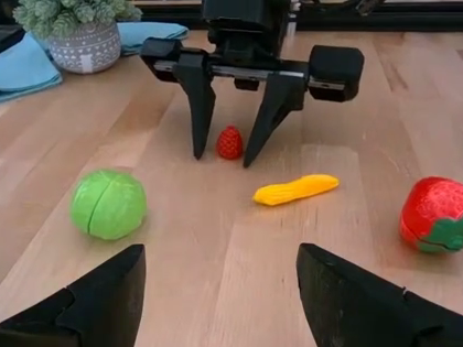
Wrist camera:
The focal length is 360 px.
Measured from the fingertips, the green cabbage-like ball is 13.6 cm away.
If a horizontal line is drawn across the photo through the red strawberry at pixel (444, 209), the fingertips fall below it.
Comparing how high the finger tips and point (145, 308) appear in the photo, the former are higher.
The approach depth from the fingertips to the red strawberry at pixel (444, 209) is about 9.0 cm.
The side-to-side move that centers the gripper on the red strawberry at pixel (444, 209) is 13.6 cm right.
